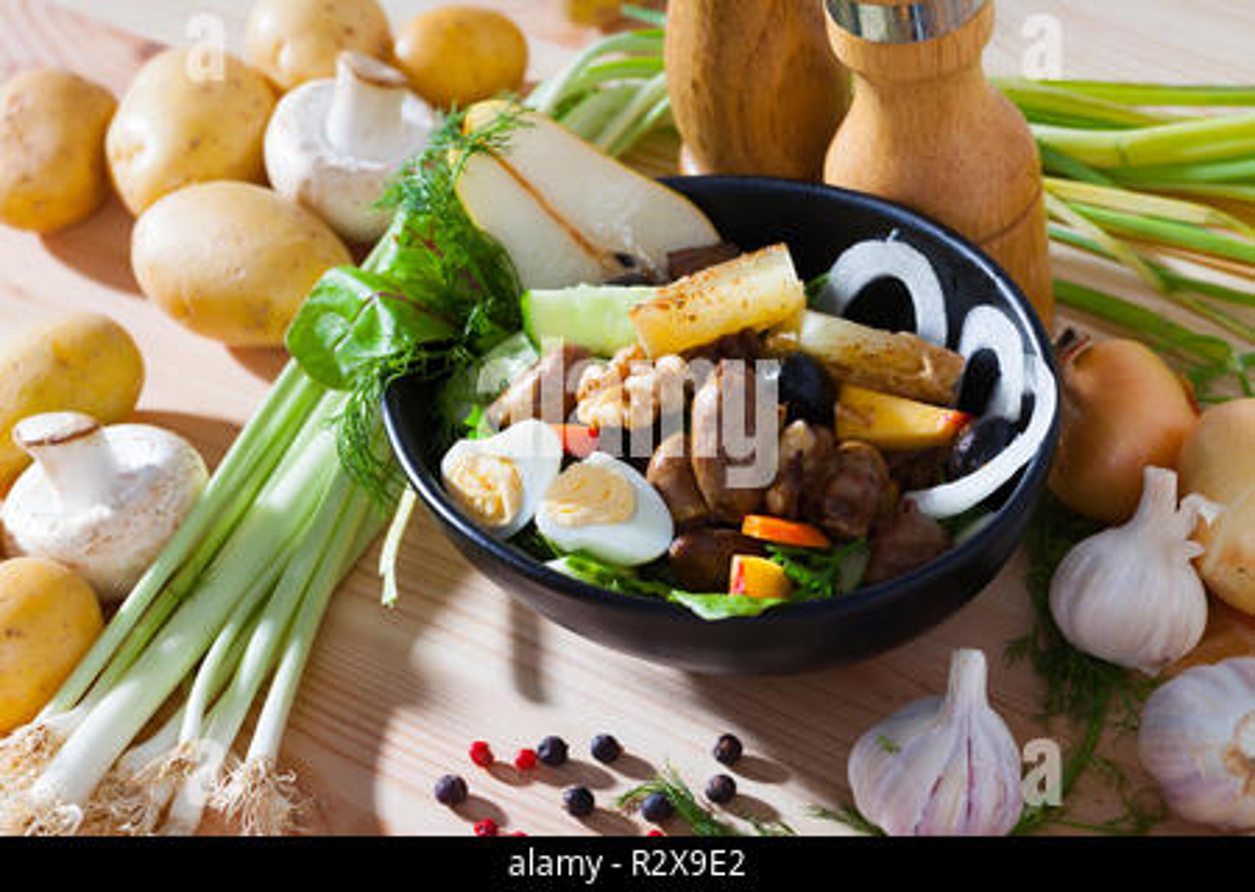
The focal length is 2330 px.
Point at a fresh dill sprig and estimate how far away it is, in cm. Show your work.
Pixel: (416, 294)
Edge pixels: (344, 466), (506, 104)
Apparent size = sqrt((506 - 344)^2 + (466 - 104)^2) = 397 px
Physical size: about 12.1 cm
Distance = focal length * physical size / apparent size = 2330 * 12.1 / 397 = 71.0 cm
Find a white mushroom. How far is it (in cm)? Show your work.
Pixel: (347, 143)
Edge pixels: (316, 213), (380, 62)
Apparent size = sqrt((380 - 316)^2 + (213 - 62)^2) = 164 px
Physical size: about 5.7 cm
Distance = focal length * physical size / apparent size = 2330 * 5.7 / 164 = 81.0 cm
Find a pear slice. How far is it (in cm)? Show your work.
Pixel: (589, 199)
Edge pixels: (467, 126), (712, 243)
Apparent size = sqrt((712 - 467)^2 + (243 - 126)^2) = 272 px
Physical size: about 8.3 cm
Distance = focal length * physical size / apparent size = 2330 * 8.3 / 272 = 71.1 cm
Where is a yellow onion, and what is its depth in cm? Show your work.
Pixel: (1116, 425)
Edge pixels: (1097, 519), (1133, 341)
Apparent size = sqrt((1133 - 1097)^2 + (519 - 341)^2) = 182 px
Physical size: about 5.4 cm
Distance = focal length * physical size / apparent size = 2330 * 5.4 / 182 = 69.1 cm
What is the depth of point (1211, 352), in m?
0.74
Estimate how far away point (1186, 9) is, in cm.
87.2
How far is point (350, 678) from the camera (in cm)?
69.1
